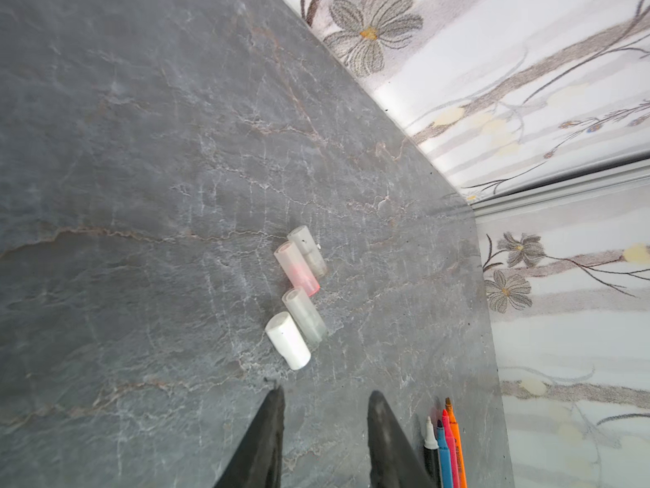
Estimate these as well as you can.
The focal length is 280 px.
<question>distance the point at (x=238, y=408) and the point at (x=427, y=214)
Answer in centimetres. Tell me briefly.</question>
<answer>Best guess: 36.6 cm.</answer>
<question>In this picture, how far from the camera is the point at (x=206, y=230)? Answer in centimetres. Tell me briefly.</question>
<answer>Depth: 14.9 cm.</answer>
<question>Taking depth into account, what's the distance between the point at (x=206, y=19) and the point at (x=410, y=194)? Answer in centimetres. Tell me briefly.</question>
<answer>Approximately 29.5 cm.</answer>
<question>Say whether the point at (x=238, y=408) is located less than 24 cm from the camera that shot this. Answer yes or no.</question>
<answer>Yes.</answer>
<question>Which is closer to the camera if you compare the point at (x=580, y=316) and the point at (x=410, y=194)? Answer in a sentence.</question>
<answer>The point at (x=410, y=194) is nearer.</answer>
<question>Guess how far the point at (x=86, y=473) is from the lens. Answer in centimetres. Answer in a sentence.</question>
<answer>The depth is 9.9 cm.</answer>
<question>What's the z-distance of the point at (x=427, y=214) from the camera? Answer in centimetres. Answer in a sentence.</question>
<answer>The camera is 42.6 cm from the point at (x=427, y=214).</answer>
